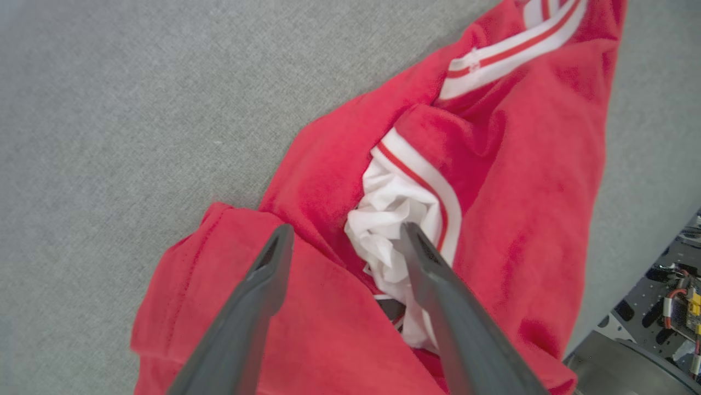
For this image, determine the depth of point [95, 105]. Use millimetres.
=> about 167mm
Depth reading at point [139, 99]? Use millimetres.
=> about 166mm
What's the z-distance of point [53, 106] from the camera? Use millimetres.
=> about 169mm
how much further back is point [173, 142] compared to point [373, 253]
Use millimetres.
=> about 34mm
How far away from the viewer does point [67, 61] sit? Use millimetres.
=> about 170mm
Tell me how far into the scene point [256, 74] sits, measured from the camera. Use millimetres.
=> about 163mm
